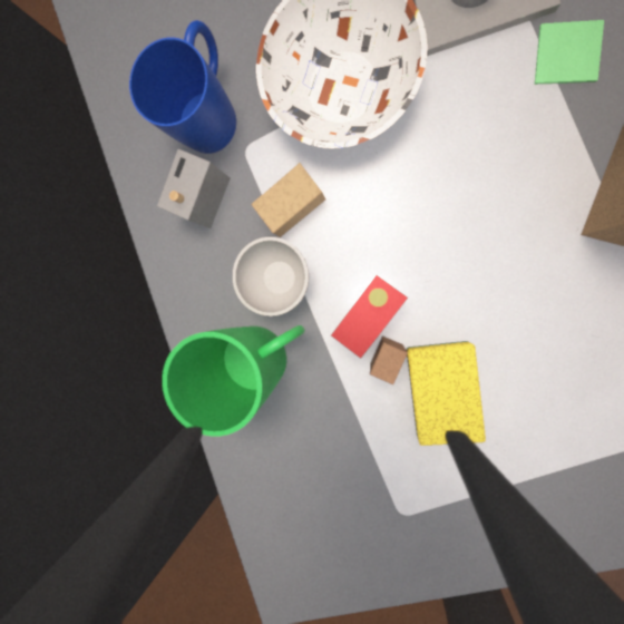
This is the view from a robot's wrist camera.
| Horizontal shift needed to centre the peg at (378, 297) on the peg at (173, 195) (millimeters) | 225 |
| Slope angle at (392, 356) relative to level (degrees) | 0 |
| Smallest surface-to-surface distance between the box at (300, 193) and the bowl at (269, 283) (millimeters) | 6 |
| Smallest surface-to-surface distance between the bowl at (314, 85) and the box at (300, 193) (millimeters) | 20 |
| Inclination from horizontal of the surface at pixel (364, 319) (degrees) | 0 |
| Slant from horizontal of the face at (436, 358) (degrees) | 0 |
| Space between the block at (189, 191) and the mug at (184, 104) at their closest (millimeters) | 9 |
